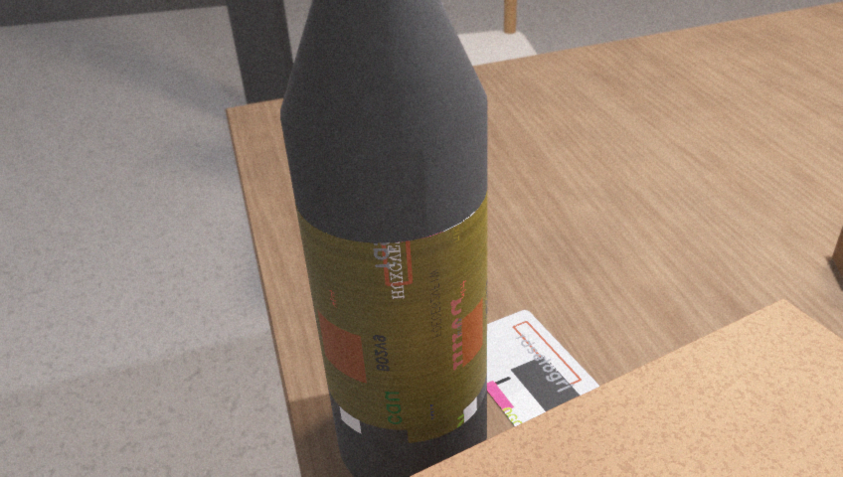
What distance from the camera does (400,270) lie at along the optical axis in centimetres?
27.7

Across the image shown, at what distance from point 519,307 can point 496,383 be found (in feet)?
0.211

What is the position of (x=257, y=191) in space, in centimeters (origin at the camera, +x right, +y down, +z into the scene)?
(-12.6, -3.6, 58.4)

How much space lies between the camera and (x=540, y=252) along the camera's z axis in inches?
19.86

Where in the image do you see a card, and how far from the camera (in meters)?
(530,369), 0.419 meters

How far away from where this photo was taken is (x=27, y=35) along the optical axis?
10.391 ft

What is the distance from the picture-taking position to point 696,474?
29.2cm

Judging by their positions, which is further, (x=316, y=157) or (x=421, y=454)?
(x=421, y=454)

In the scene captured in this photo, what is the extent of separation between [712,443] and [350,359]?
14.9 centimetres

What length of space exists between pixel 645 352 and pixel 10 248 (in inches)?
74.94

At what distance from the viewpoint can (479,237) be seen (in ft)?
0.961

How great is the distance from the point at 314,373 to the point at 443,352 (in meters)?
0.140

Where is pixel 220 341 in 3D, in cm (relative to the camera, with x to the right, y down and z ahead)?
(-42.8, 21.9, 161.4)

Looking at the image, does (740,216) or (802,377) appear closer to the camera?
(802,377)

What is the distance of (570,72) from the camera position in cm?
73.0

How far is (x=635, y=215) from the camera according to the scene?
53.4 cm

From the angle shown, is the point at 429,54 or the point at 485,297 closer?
the point at 429,54

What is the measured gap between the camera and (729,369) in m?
0.335
